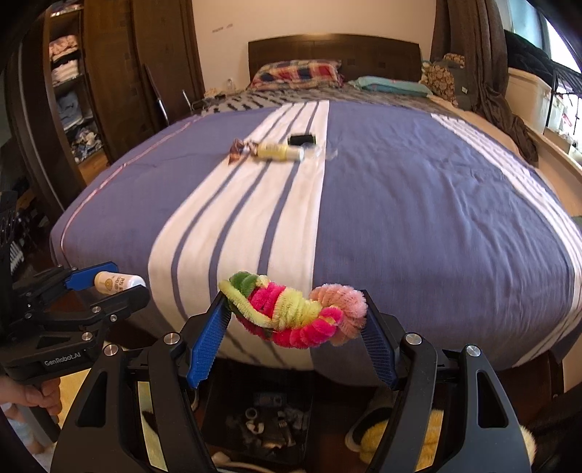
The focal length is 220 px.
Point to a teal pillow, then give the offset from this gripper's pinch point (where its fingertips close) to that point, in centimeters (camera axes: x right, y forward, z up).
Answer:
[391, 84], offset (68.7, 101.0, 108.3)

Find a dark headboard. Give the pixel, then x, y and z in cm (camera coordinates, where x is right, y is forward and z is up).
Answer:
(333, 55), at (35.0, 134.8, 149.9)

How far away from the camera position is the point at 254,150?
1.231 ft

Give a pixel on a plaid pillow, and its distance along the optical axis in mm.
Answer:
(298, 74), 1255 mm

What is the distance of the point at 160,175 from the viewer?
416 mm

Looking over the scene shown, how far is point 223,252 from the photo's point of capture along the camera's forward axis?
0.225 metres

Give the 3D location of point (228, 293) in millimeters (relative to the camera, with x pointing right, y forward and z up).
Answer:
(-30, 104, -27)

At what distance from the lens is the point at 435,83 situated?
1.097 m

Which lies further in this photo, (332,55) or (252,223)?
(332,55)

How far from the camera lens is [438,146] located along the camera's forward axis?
42.4 centimetres

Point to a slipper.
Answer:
(379, 429)

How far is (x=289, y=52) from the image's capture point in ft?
4.577

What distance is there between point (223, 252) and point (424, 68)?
2065mm

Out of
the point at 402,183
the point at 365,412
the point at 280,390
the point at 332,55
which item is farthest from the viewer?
the point at 332,55

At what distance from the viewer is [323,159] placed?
360mm

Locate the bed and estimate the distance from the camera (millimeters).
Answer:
(417, 218), 222 millimeters

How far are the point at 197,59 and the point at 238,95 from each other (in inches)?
35.57

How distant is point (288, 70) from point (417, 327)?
1.681 meters

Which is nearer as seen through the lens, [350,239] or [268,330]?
[268,330]

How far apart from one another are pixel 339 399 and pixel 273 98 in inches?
55.97

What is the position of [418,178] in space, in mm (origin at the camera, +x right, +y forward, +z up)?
(190, 286, 91)

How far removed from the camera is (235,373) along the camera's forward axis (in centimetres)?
55.5
